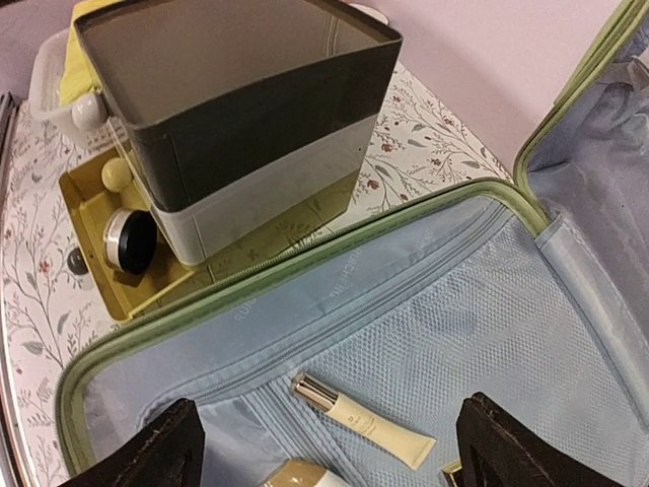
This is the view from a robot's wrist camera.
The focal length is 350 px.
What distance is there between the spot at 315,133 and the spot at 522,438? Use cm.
21.8
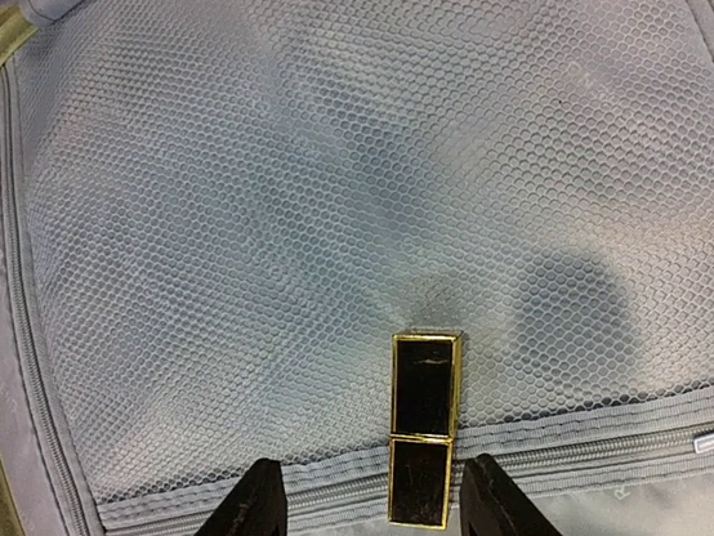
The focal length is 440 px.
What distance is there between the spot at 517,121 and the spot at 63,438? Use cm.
24.2
